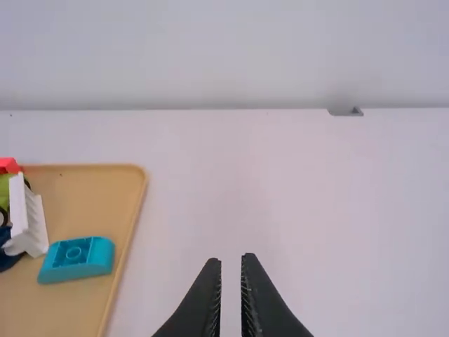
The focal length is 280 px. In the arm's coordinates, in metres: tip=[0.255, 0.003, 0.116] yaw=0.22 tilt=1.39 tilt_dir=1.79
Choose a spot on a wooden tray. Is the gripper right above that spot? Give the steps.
Wooden tray: at (88, 199)
Where the gripper would land: below the picture
Gap right in the picture ≈ -0.178 m
Gap up in the picture ≈ 0.198 m
Picture right, in the arm's axes = (cos(yaw), sin(yaw)) = (cos(0.22), sin(0.22)) = (0.976, 0.218)
Picture up, in the arm's axes = (-sin(yaw), cos(yaw)) = (-0.218, 0.976)
Move = gap right × picture right + gap up × picture up = -0.178 × (0.976, 0.218) + 0.198 × (-0.218, 0.976) = (-0.217, 0.154) m
New position = tip + move = (0.255, 0.003) + (-0.217, 0.154) = (0.038, 0.157) m
Distance to move = √((-0.217)² + 0.154²) = 0.266 m
Lined up (within 0.02 m)? 0.266 ≥ 0.02, so no
